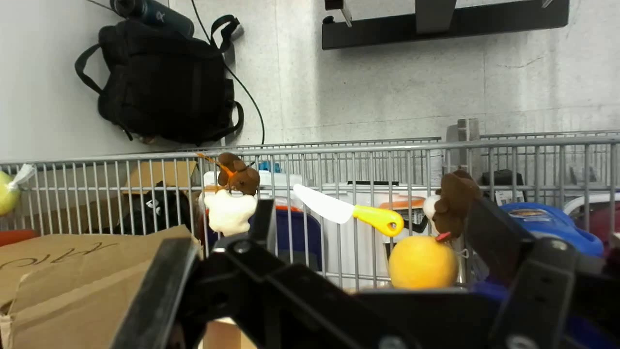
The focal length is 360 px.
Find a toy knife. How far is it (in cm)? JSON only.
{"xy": [332, 209], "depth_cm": 40.8}
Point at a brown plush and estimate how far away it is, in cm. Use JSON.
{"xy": [459, 190], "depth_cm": 33.0}
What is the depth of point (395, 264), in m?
0.355
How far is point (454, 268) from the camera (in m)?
0.338
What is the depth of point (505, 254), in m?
0.136
